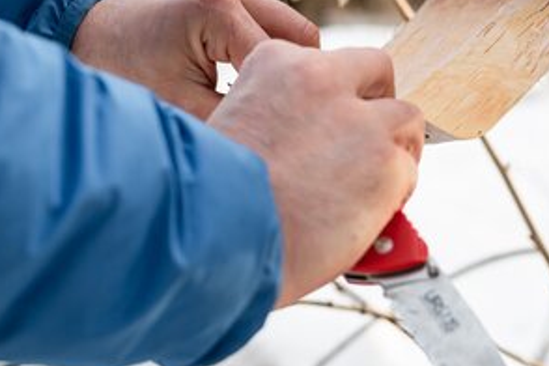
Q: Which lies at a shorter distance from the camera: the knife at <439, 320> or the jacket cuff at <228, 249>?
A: The jacket cuff, it seems.
